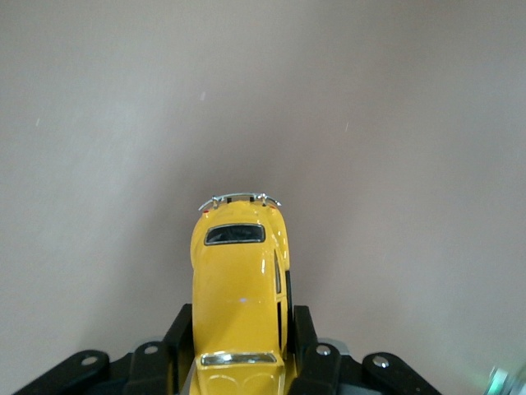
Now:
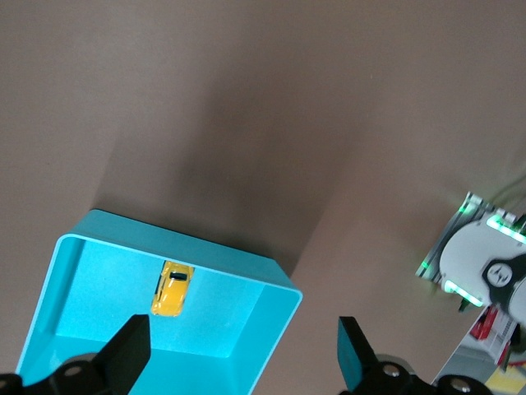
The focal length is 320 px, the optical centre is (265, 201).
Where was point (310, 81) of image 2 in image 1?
[319, 270]
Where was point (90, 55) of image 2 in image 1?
[62, 255]
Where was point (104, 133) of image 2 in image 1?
[64, 345]
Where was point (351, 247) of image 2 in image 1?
out of view
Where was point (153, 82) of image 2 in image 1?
[136, 282]
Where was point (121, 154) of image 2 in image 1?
hidden
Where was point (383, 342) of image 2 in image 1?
out of view
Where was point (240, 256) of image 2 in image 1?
out of view
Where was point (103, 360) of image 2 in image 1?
on the gripper
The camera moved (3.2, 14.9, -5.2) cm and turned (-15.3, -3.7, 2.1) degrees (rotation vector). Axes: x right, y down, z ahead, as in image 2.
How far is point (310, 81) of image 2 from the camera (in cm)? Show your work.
Match in image 1: (319, 270)
Lens distortion: small
Corrected for the turn = (319, 270) rotated by (15.3, 3.7, -2.1) degrees = (340, 181)
Parallax in y = 181 - 81 = 100 px
Pixels from centre = 181 - 201 = -20 px
Depth = (focal length * move down - pixels from centre * move ahead) / parallax = (320 * 14.9 - (-20) * (-5.2)) / 100 = (4768 - 104) / 100 = 4664 / 100 = 46.6 cm
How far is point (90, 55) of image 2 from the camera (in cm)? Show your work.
Match in image 1: (62, 255)
Lens distortion: small
Corrected for the turn = (62, 255) rotated by (15.3, 3.7, -2.1) degrees = (92, 175)
Parallax in y = 175 - 55 = 120 px
Pixels from centre = 175 - 201 = -26 px
Depth = (focal length * move down - pixels from centre * move ahead) / parallax = (320 * 14.9 - (-26) * (-5.2)) / 120 = (4768 - 135.2) / 120 = 4632.8 / 120 = 38.6 cm
